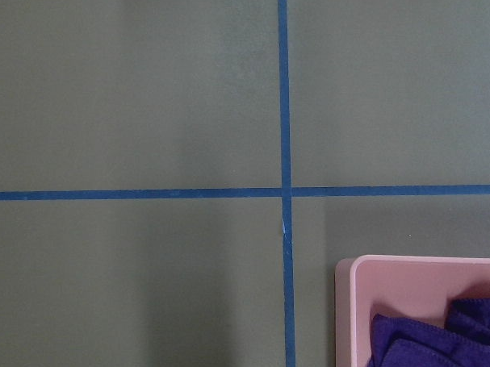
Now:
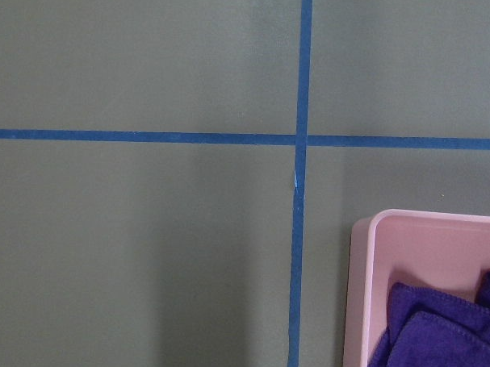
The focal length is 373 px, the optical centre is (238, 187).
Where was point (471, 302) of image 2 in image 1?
[441, 327]
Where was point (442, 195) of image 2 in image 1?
[410, 235]
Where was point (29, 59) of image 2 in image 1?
[39, 127]
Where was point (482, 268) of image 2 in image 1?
[448, 298]
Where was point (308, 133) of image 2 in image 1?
[292, 185]
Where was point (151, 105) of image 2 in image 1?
[152, 165]
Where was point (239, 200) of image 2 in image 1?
[235, 247]
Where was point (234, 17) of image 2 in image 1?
[223, 88]
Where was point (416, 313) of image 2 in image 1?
[396, 340]
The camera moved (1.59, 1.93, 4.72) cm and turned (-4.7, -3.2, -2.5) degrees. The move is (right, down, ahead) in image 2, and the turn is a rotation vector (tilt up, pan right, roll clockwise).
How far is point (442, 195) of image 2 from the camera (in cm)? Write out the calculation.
In image 1: (410, 235)
Lens distortion: small
With the camera's turn undone = (410, 235) rotated by (4.7, 3.2, 2.5) degrees = (433, 213)
Disparity in y = 213 - 195 = 18 px
Pixels from centre = 213 - 187 = 26 px
Depth = (focal length * move down - pixels from centre * move ahead) / disparity = (373 * 1.93 - 26 * 4.72) / 18 = (719.89 - 122.72) / 18 = 597.17 / 18 = 33.2 cm
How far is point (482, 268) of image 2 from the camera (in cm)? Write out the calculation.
In image 1: (448, 298)
Lens distortion: small
With the camera's turn undone = (448, 298) rotated by (4.7, 3.2, 2.5) degrees = (467, 278)
Disparity in x = 467 - 482 = -15 px
Pixels from centre = 467 - 238 = 229 px
Depth = (focal length * move right - pixels from centre * move ahead) / disparity = (373 * 1.59 - 229 * 4.72) / (-15) = (593.07 - 1080.88) / (-15) = -487.81 / (-15) = 32.5 cm
